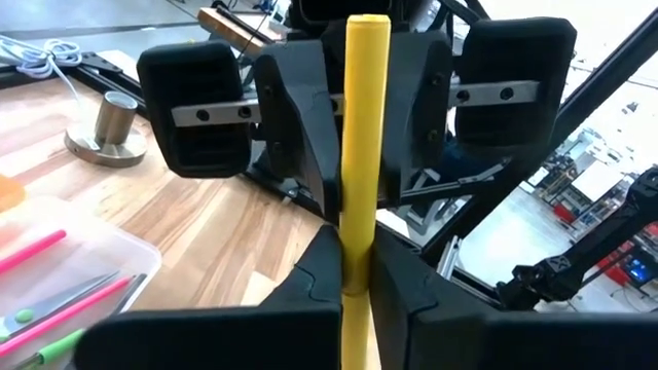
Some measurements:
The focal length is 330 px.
Input: I'd like the distance from the camera to the slim yellow marker at [366, 154]. Tell me briefly.
Output: It's about 8.2 cm away.
Input: In this picture, how far from the camera is the spot at pixel [622, 266]? Tell me briefly.
Output: 381.9 cm from the camera.
Input: Which one is farther, camera-wise: the spot at pixel [546, 184] or the spot at pixel [150, 238]? Tell me briefly.
Output: Probably the spot at pixel [546, 184].
Input: How far away does the spot at pixel [550, 115] sit from the point where this was shot? Tell me briefly.
Output: It's 15.4 cm away.
Input: Q: distance between the spot at pixel [150, 238] and the slim yellow marker at [366, 154]? Tell me briefly.
Output: About 38.9 cm.
